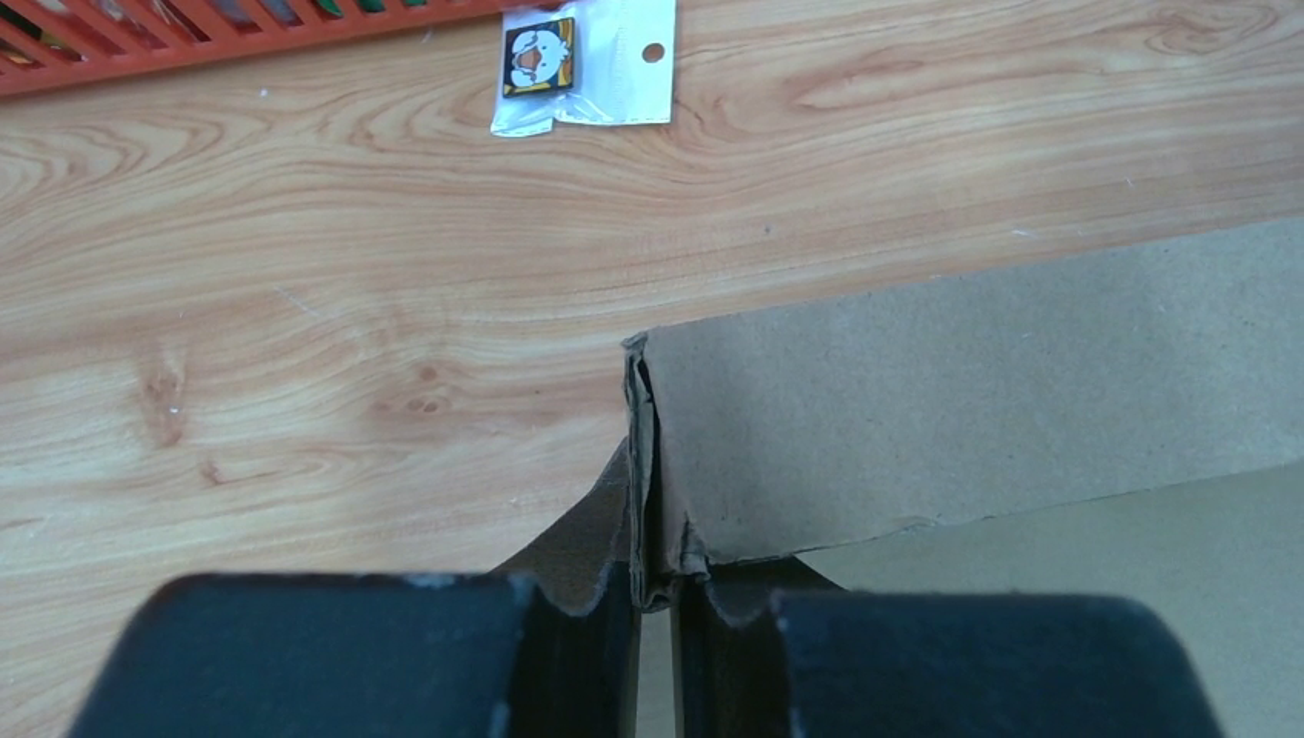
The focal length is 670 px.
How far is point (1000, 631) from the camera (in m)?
0.032
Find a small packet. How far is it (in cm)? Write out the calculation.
Pixel: (586, 73)
Edges: (502, 68), (672, 68)
Span in the image = 672 - 502 = 170 px
True span ≈ 6.0 cm
Depth = focal length × true span / span in the image = 670 × 6.0 / 170 = 23.6 cm
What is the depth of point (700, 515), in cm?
7.3
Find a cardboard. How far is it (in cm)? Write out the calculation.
Pixel: (966, 398)
Edges: (947, 279), (988, 516)
Span in the image = √((988 - 947)² + (516 - 279)²) = 241 px
True span ≈ 2.7 cm
Depth = focal length × true span / span in the image = 670 × 2.7 / 241 = 7.5 cm
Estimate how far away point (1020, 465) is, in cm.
7.3
